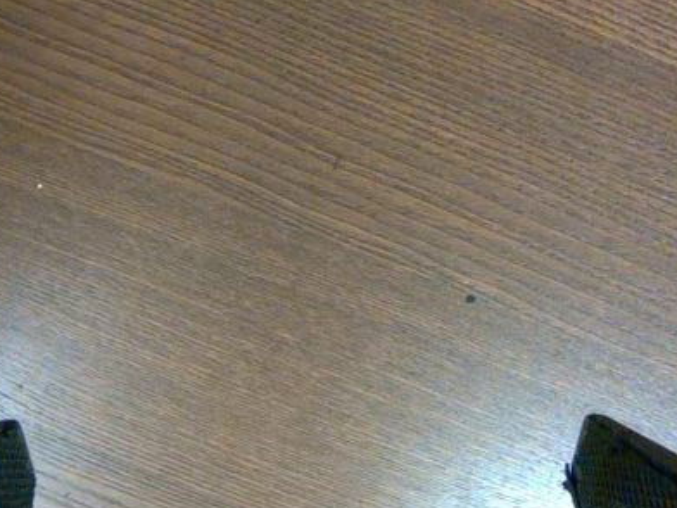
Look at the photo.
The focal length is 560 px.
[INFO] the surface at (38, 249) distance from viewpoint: 22.6 centimetres
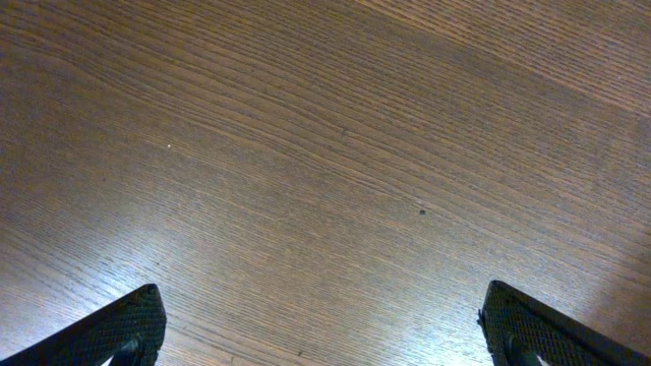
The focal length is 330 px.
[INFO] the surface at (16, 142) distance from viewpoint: 23.5 centimetres
